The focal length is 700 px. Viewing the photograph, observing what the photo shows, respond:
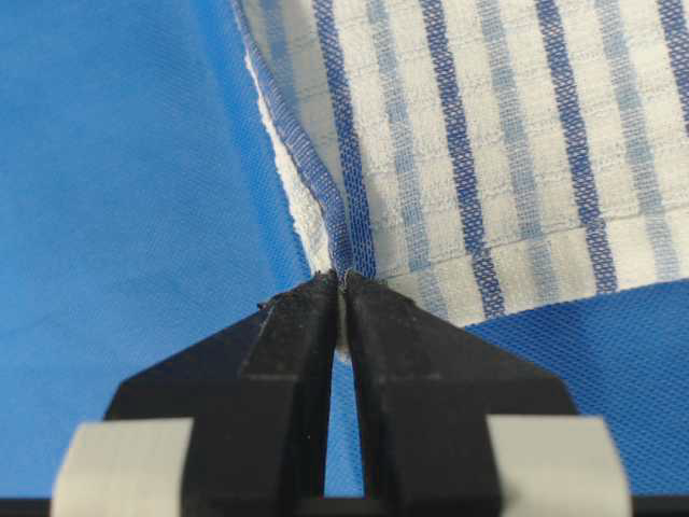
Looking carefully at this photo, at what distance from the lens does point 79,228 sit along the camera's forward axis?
0.211 metres

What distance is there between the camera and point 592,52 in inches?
7.05

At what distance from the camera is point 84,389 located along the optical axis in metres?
0.211

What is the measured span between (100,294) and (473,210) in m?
0.112

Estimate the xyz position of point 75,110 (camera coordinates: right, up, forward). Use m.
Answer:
(-0.080, 0.048, 0.211)

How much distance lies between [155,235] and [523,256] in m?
0.103

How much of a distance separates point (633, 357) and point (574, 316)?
0.019 meters

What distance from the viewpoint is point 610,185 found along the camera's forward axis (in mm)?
178

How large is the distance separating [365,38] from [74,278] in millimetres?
111

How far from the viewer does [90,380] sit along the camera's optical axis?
0.210 m

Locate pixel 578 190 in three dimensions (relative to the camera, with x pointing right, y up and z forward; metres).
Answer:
(0.061, 0.020, 0.179)

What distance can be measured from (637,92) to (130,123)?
0.139 metres

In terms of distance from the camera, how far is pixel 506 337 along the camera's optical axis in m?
0.183

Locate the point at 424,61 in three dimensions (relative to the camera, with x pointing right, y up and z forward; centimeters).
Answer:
(2.2, 5.4, 18.3)

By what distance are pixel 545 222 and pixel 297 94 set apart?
0.239ft

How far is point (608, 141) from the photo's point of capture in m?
0.178

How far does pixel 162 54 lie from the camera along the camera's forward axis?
201 millimetres

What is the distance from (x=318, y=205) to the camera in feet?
0.593
